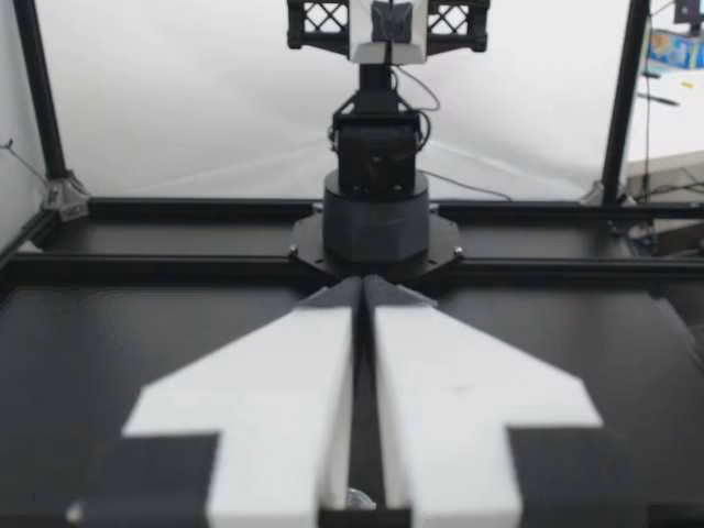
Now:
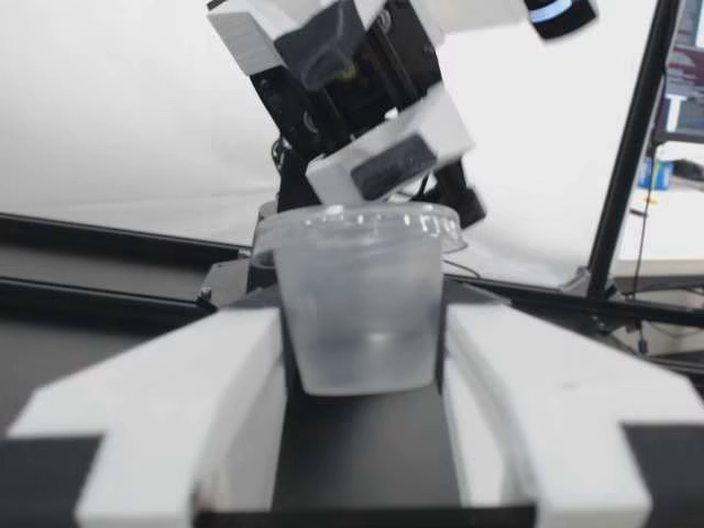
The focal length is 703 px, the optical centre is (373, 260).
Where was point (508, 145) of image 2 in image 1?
[524, 84]
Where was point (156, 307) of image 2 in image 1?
[259, 265]
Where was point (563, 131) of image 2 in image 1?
[570, 67]
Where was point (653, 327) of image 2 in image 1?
[662, 223]
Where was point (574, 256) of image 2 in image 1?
[589, 169]
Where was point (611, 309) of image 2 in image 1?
[623, 213]
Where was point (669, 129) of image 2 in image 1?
[701, 10]
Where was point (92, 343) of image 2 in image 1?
[221, 299]
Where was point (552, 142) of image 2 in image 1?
[561, 77]
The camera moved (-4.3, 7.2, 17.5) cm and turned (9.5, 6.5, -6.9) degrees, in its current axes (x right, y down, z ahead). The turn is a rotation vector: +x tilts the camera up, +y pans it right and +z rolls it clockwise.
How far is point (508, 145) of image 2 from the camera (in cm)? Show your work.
Match in image 1: (524, 84)
Lens distortion: small
Corrected for the turn = (524, 84) rotated by (-9.5, -6.5, 6.9) degrees = (452, 220)
Disparity in y = 220 − 145 = 75 px
Pixels from centre = 220 − 260 = -40 px
Depth = (focal length × move down − pixels from centre × move ahead) ÷ disparity = (703 × 7.2 − (-40) × 17.5) ÷ 75 = (5061.6 − (-700)) ÷ 75 = 5761.6 ÷ 75 = 76.8 cm
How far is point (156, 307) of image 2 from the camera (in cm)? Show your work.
Match in image 1: (259, 265)
Lens distortion: small
Corrected for the turn = (259, 265) rotated by (-9.5, -6.5, 6.9) degrees = (166, 365)
Disparity in y = 365 − 307 = 58 px
Pixels from centre = 365 − 260 = 105 px
Depth = (focal length × move down − pixels from centre × move ahead) ÷ disparity = (703 × 7.2 − 105 × 17.5) ÷ 58 = (5061.6 − 1837.5) ÷ 58 = 3224.1 ÷ 58 = 55.6 cm
